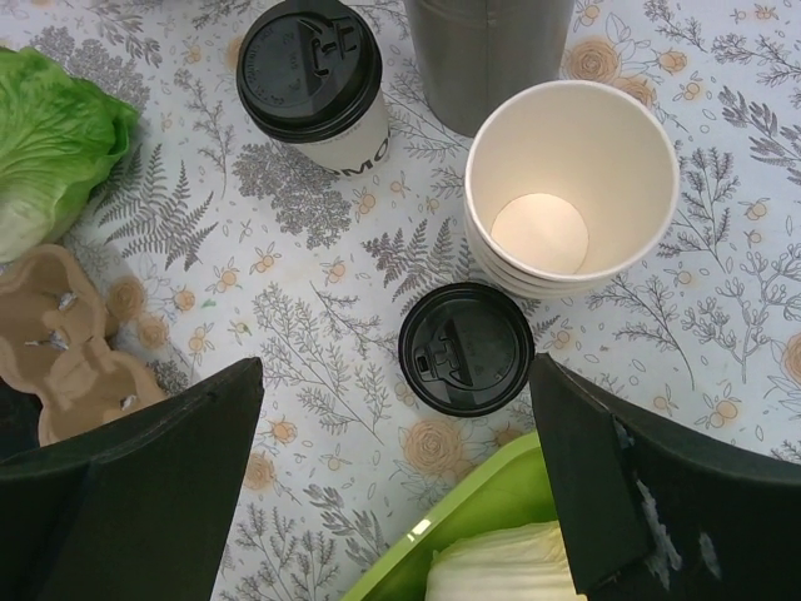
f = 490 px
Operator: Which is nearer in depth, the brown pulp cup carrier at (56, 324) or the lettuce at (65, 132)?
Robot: The lettuce.
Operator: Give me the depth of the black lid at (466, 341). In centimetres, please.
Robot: 34.9 centimetres.
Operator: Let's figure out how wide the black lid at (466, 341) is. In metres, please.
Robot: 0.092 metres.
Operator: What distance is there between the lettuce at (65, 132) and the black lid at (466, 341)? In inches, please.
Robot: 13.3 inches.
